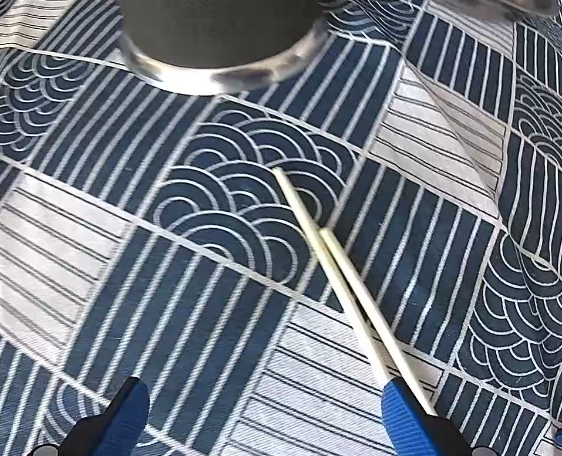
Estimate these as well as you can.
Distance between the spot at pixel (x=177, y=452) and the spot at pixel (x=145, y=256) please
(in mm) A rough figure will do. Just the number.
81
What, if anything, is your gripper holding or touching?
Your right finger appears to be at or just above the near ends of the two pale sticks, but nothing is gripped between the fingers.
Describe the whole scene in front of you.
Two pale, slender sticks that look like chopsticks lie close together on a blue and white patchwork-patterned cloth with stripes and wave-like arcs. A dark, round object with a shiny metallic rim at its base stands at the top of the view. The two blue-padded fingers of your gripper show at the bottom edge.
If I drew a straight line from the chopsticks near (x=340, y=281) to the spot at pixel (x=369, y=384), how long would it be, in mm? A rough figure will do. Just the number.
43
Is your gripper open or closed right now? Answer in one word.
Open
